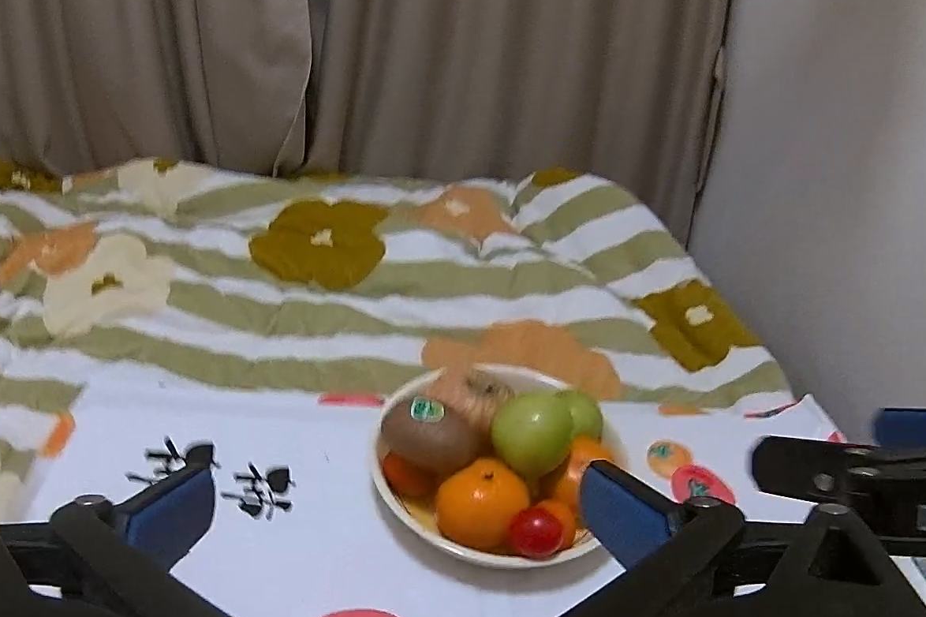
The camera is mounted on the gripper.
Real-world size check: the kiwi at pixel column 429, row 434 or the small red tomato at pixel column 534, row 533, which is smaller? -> The small red tomato.
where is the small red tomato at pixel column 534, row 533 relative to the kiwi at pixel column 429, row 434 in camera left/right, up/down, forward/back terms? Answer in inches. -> Right: 2.5 inches, down: 2.3 inches, back: 1.4 inches.
